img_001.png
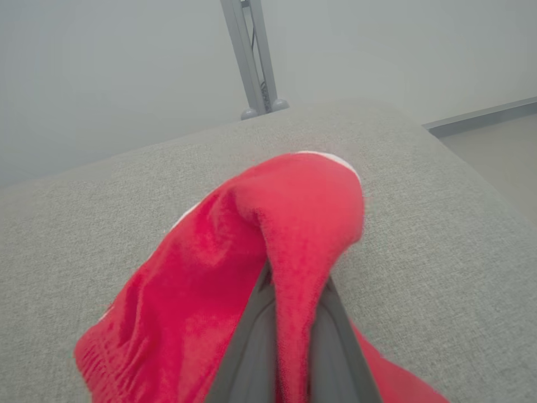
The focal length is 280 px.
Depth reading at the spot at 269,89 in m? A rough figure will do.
About 0.60 metres
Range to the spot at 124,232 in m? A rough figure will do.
About 0.23 metres
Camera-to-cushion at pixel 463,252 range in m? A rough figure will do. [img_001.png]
About 0.17 metres
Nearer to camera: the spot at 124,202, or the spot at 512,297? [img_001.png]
The spot at 512,297
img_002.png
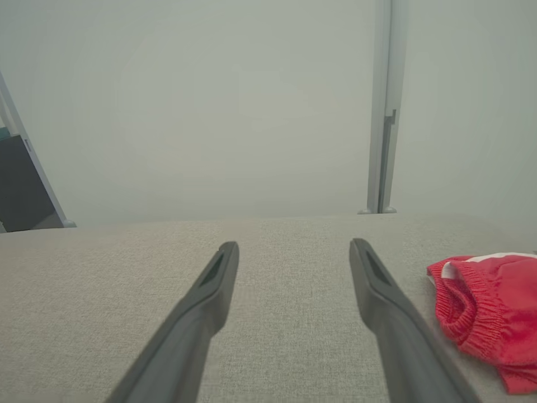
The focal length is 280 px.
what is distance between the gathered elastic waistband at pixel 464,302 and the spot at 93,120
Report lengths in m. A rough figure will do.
About 0.86 metres
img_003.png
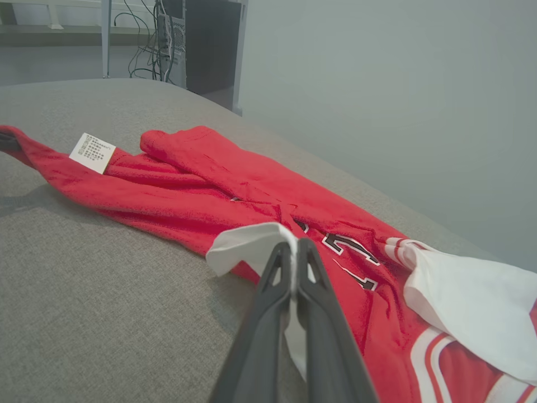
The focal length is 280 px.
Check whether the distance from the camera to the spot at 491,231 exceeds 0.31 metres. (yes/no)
Yes
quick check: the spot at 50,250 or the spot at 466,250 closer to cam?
The spot at 50,250
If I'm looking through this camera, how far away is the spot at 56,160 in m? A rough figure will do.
About 0.22 metres
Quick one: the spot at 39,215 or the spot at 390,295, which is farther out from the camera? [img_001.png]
The spot at 39,215
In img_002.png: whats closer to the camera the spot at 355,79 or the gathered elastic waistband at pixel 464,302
The gathered elastic waistband at pixel 464,302
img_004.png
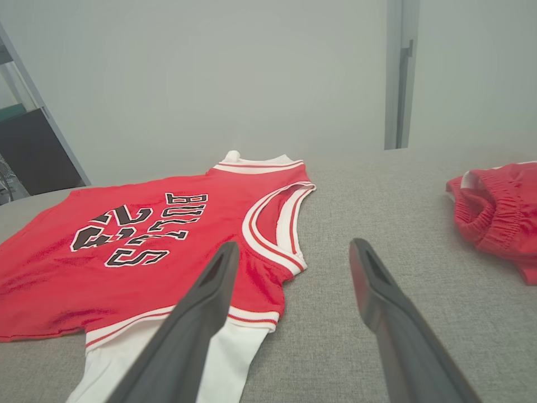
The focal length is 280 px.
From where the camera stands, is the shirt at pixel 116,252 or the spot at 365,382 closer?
The spot at 365,382
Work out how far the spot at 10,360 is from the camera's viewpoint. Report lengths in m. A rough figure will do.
About 0.24 metres
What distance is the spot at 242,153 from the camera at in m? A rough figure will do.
About 0.81 metres
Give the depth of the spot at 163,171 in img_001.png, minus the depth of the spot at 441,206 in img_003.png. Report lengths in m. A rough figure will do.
-0.29 metres
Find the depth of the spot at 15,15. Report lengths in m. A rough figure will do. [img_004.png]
About 0.67 metres
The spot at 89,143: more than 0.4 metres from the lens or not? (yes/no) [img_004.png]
Yes
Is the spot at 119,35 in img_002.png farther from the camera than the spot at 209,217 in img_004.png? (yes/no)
Yes
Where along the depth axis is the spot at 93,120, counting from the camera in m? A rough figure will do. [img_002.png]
About 0.74 metres
